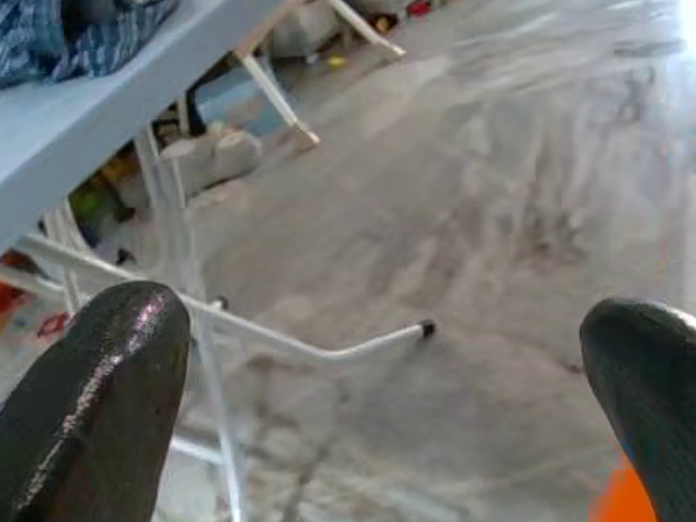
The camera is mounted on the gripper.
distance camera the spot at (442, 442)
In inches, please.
42.1 inches
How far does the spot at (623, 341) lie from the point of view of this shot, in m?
0.093 meters
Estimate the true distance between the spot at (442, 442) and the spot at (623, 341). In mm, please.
1023 millimeters
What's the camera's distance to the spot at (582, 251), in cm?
125.3 centimeters
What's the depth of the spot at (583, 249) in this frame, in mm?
1255 millimeters
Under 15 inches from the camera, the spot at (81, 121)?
No
